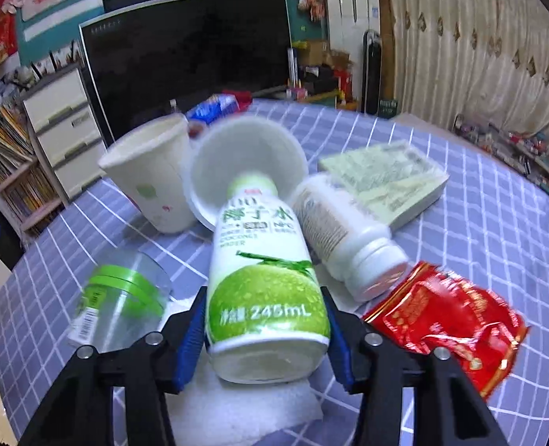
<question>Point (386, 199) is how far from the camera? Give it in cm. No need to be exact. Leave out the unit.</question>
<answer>17</answer>
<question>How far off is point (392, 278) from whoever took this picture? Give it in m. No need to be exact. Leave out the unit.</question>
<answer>0.12</answer>
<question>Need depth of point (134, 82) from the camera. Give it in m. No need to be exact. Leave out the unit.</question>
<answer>1.02</answer>
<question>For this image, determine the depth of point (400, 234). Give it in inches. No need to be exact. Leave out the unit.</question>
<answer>7</answer>
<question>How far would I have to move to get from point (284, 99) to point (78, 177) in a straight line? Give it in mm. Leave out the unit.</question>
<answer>1373</answer>
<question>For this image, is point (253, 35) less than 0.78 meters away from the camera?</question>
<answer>no</answer>
